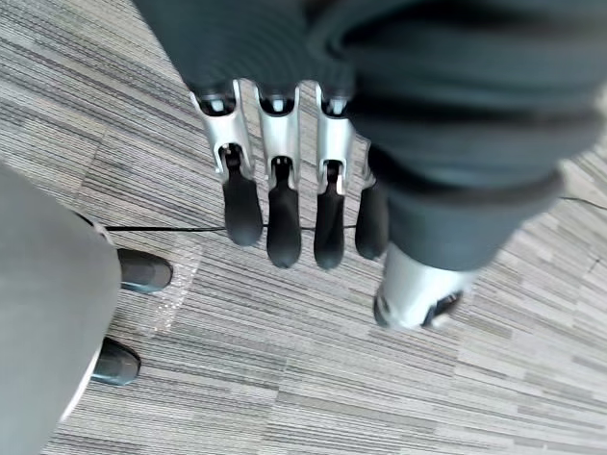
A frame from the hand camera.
<question>in the picture how much farther away pixel (159, 246) is than pixel (475, 33)</question>
<answer>Roughly 20 inches farther from the camera.</answer>
<question>Check whether the distance from the camera to pixel (593, 431) exceeds 77 inches. Reply YES or NO.</question>
<answer>NO</answer>
<question>Order pixel (423, 247) and pixel (68, 351) by distance to the camera: which is closest?</question>
<answer>Pixel (423, 247) is nearer the lens.</answer>
<question>Judging from the image, how far is pixel (475, 33) from pixel (210, 330)?</question>
<answer>About 25 inches apart.</answer>
<question>Range to pixel (396, 240)?</question>
<answer>4 inches, roughly.</answer>
<question>How far back from the lens is pixel (210, 330)?</question>
<answer>23 inches.</answer>
